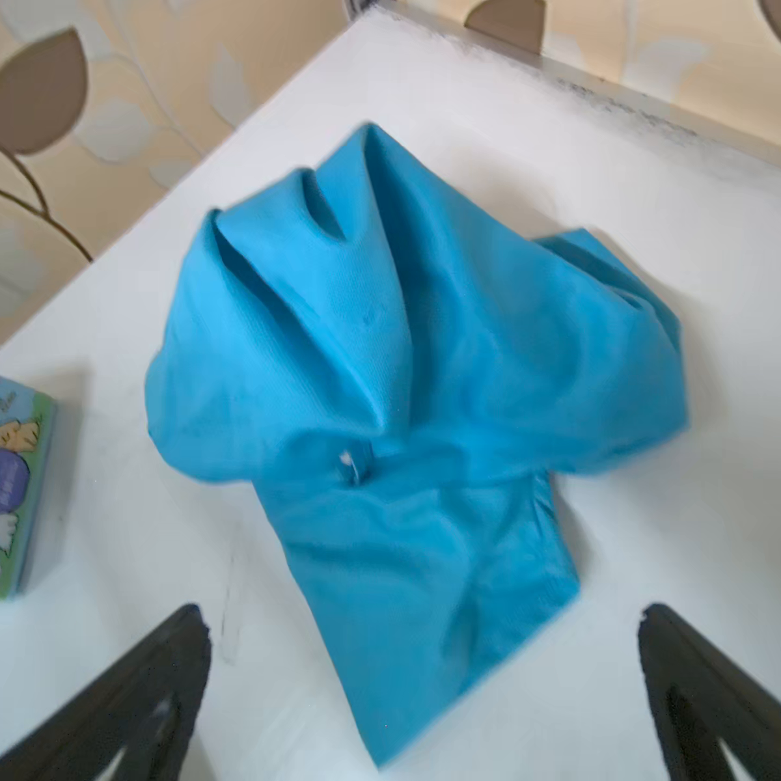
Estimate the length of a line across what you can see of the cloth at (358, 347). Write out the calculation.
Actual span ≈ 25.1 cm
Edges: (235, 206), (574, 595)
Span in the image = √((574 − 235)² + (595 − 206)²) = 516 px
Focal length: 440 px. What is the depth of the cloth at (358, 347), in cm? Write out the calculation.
Depth = focal length × actual span ÷ span in the image = 440 × 25.1 ÷ 516 = 21.4 cm
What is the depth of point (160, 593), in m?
0.266
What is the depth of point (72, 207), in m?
0.449
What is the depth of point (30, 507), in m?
0.305
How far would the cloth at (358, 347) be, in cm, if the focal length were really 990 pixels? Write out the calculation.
Depth = focal length × actual span ÷ span in the image = 990 × 25.1 ÷ 516 = 48.2 cm
